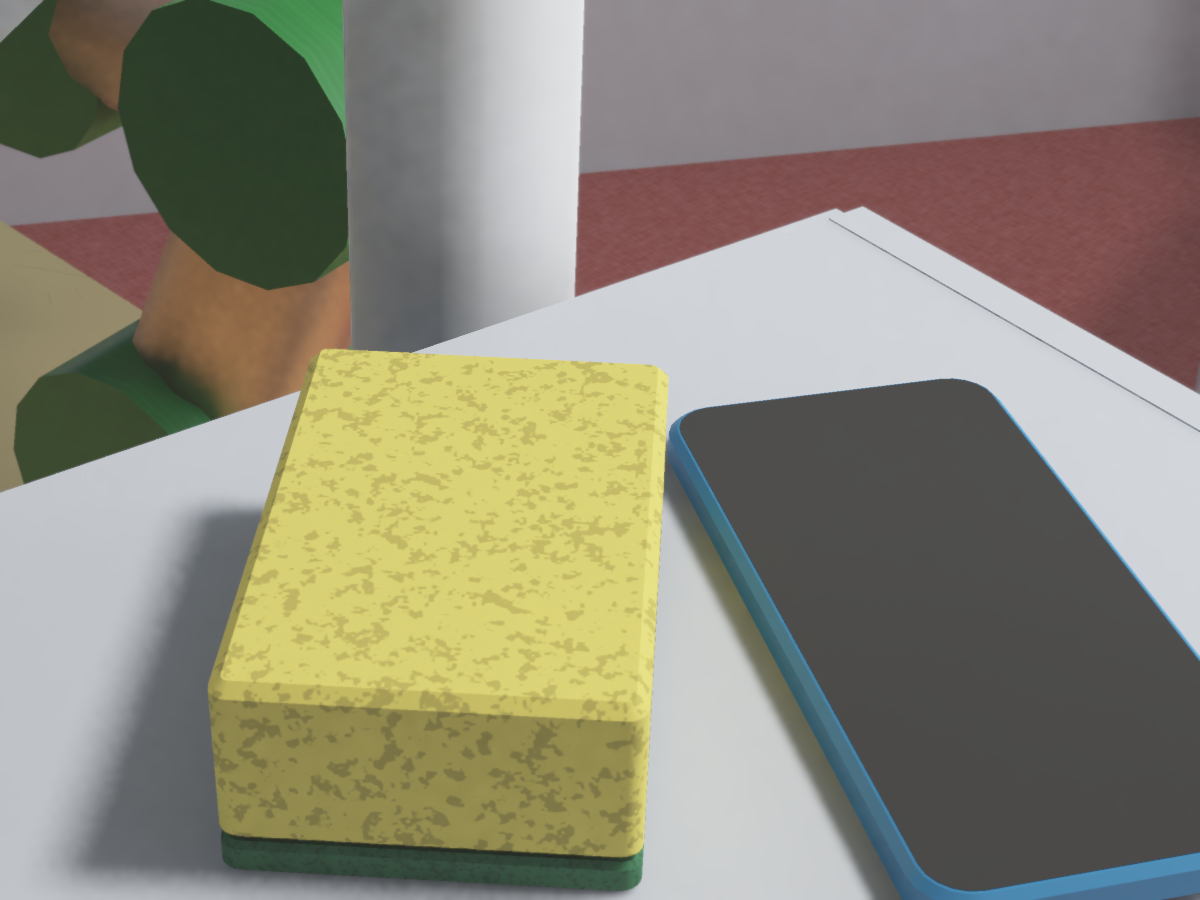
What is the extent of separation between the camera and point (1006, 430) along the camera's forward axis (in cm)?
45.0

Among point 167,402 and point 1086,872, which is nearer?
point 1086,872

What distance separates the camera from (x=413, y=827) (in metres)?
0.345

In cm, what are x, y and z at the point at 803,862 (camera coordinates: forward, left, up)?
(35.8, -3.2, -6.4)

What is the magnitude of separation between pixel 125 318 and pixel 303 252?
433mm

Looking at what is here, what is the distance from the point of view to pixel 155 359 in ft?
2.665

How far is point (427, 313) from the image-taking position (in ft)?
1.716

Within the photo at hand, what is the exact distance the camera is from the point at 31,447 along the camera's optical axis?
0.848 metres

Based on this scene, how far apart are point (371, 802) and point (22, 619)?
0.095 m

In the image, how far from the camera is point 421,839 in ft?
1.136

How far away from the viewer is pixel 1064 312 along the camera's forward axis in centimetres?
290.0

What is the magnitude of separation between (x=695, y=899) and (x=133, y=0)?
0.549m

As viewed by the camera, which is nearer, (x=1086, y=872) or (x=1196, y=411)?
(x=1086, y=872)

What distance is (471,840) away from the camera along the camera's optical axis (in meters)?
0.346

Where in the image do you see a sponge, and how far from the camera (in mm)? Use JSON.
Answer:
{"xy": [449, 626], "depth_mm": 346}

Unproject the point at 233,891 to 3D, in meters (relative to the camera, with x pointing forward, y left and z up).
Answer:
(0.349, 0.056, -0.067)

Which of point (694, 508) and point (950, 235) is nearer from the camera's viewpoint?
point (694, 508)

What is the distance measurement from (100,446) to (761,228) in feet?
7.557
